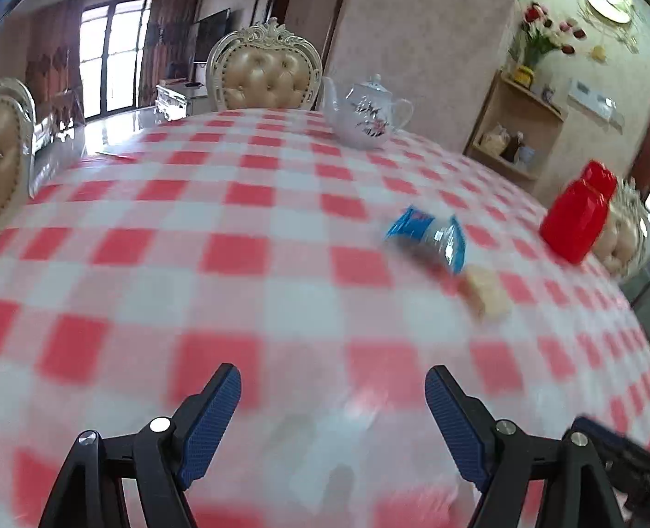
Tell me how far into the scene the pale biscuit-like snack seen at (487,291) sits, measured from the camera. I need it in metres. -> about 0.270 m
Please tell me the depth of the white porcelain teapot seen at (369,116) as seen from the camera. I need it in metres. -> about 0.529 m
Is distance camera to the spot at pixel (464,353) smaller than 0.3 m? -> yes
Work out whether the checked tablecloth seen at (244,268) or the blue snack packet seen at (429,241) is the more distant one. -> the blue snack packet
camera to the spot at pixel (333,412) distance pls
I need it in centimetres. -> about 15.0 cm
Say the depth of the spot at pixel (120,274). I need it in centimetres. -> about 18.7 cm
